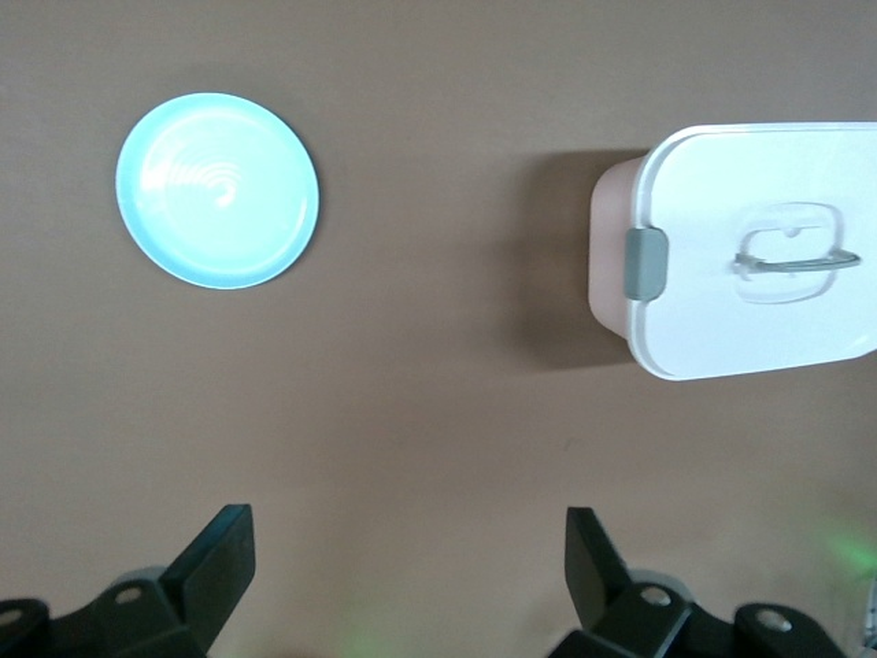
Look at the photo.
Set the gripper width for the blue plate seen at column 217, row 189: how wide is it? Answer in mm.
188 millimetres

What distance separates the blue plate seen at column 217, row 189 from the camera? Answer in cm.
52.6 centimetres

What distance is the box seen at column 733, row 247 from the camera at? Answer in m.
0.495 metres

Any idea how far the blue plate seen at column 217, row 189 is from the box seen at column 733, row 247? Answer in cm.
50.2 centimetres

